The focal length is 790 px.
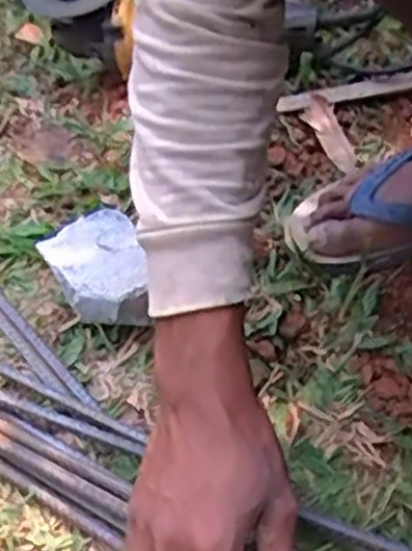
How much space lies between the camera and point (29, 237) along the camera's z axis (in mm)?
736

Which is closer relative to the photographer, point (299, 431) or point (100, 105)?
point (299, 431)

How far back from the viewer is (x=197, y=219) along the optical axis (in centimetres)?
43.9

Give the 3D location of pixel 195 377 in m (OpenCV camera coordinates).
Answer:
(-0.006, 0.057, 0.435)

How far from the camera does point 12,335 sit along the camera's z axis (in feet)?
2.07

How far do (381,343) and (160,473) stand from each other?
0.772 ft

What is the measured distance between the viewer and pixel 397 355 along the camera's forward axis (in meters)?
0.58

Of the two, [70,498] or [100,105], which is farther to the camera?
[100,105]

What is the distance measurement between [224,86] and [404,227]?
0.26 meters

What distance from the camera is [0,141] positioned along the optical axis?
2.787 ft

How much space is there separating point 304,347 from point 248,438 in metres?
0.18

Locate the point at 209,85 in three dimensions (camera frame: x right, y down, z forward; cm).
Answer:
(0.2, -9.9, 43.5)

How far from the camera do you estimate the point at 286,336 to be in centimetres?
60.6

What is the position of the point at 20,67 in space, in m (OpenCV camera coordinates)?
(-0.216, -0.240, 0.982)

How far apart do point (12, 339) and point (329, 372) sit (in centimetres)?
24.9

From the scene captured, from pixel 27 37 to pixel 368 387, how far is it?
0.66m

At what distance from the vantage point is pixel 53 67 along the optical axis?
97.7cm

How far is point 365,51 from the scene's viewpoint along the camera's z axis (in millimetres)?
874

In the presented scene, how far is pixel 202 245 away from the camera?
43.6 cm

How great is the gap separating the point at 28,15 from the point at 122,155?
0.34 m
